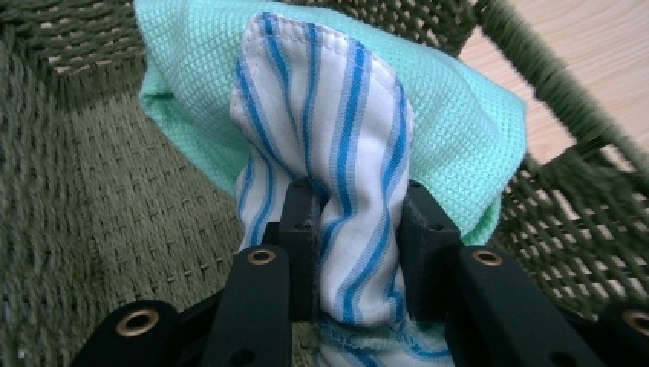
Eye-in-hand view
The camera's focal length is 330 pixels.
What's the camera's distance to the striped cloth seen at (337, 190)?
8.4 cm
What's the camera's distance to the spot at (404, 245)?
8.5 cm
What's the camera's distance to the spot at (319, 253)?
8.5 cm
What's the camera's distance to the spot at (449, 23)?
19.0 cm
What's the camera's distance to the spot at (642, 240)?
13.8 cm
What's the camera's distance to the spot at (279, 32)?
8.1 cm
